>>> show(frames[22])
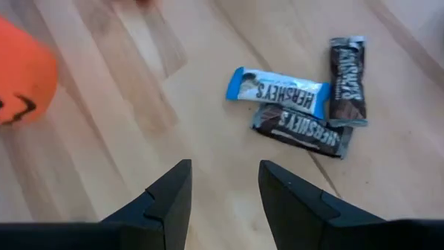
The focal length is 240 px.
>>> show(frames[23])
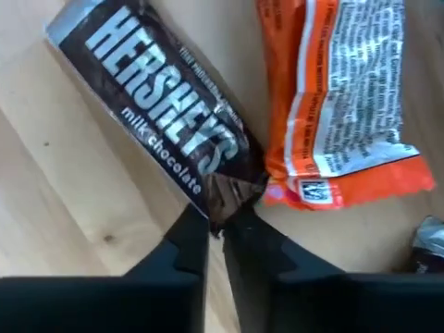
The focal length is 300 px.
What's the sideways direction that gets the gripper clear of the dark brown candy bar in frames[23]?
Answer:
right
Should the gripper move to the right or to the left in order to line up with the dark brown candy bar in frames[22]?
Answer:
right
